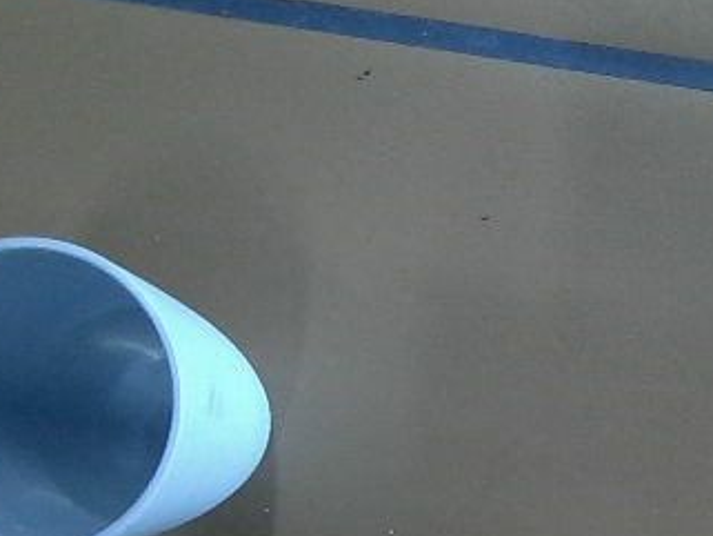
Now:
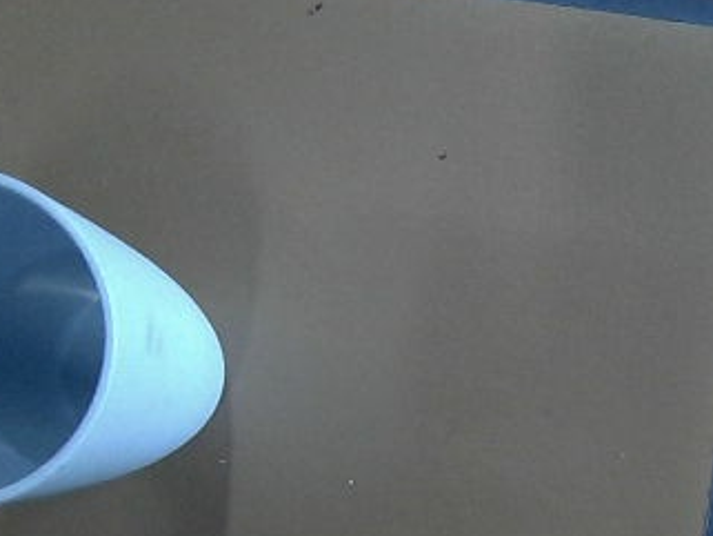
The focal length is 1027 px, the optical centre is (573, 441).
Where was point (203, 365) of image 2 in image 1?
[252, 420]
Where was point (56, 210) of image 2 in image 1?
[126, 278]
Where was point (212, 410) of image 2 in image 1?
[257, 461]
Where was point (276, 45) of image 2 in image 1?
[325, 109]
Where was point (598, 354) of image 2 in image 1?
[632, 411]
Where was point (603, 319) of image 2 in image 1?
[637, 377]
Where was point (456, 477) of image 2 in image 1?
[492, 528]
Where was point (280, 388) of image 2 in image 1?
[324, 439]
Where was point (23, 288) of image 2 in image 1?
[81, 343]
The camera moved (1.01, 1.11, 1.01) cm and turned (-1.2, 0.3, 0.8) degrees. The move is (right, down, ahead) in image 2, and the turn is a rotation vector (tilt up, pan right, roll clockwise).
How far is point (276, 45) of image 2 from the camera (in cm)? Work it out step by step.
In image 1: (325, 109)
Lens distortion: small
Corrected for the turn = (325, 109) rotated by (1.2, -0.3, -0.8) degrees = (313, 88)
Disparity in y = 88 - 45 = 43 px
Pixels from centre = 88 - 441 = -353 px
Depth = (focal length * move down - pixels from centre * move ahead) / disparity = (1027 * 1.11 - (-353) * 1.01) / 43 = (1139.97 - (-356.53)) / 43 = 1496.5 / 43 = 34.8 cm
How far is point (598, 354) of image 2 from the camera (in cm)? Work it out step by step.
In image 1: (632, 411)
Lens distortion: small
Corrected for the turn = (632, 411) rotated by (1.2, -0.3, -0.8) degrees = (626, 389)
Disparity in y = 389 - 354 = 35 px
Pixels from centre = 389 - 441 = -52 px
Depth = (focal length * move down - pixels from centre * move ahead) / disparity = (1027 * 1.11 - (-52) * 1.01) / 35 = (1139.97 - (-52.52)) / 35 = 1192.49 / 35 = 34.1 cm
